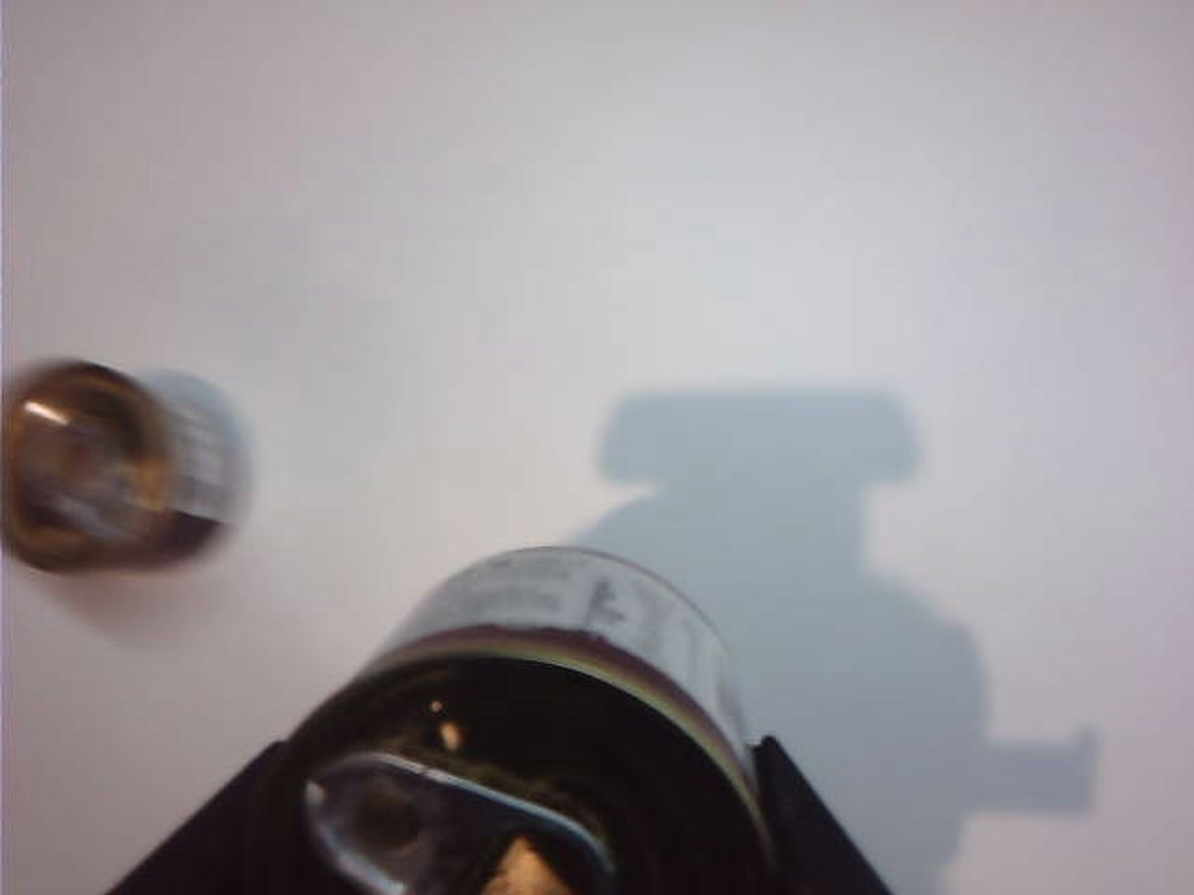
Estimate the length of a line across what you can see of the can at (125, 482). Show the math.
Physical size ≈ 5.1 cm
Edge pixels: (125, 373), (125, 569)
Apparent size = 569 − 373 = 196 px
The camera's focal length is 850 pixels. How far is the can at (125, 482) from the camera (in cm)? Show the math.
Distance from the camera = focal length × physical size ÷ apparent size = 850 × 5.1 ÷ 196 = 22.1 cm
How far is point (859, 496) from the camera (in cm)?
23.3
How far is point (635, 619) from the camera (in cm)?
8.8
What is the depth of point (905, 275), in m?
0.24
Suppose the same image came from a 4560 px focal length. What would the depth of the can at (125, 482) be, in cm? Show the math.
Distance from the camera = focal length × physical size ÷ apparent size = 4560 × 5.1 ÷ 196 = 118.7 cm
